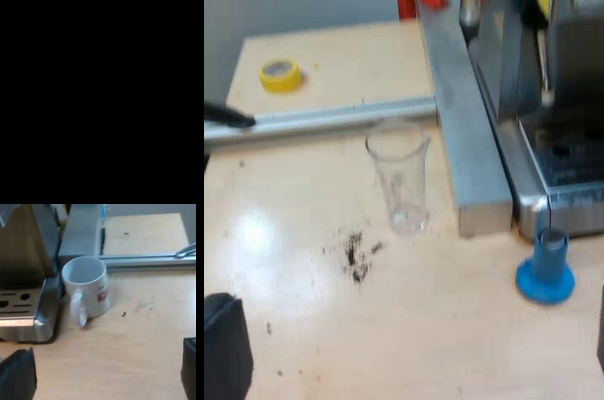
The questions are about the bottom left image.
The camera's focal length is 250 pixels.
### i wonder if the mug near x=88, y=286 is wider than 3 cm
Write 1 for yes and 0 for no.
1

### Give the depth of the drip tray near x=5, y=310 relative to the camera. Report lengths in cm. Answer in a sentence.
I'd say 45.7 cm.

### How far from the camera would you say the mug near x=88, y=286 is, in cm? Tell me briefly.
Maybe 43.4 cm.

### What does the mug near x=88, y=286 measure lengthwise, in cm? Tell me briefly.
Roughly 12.2 cm at its longest.

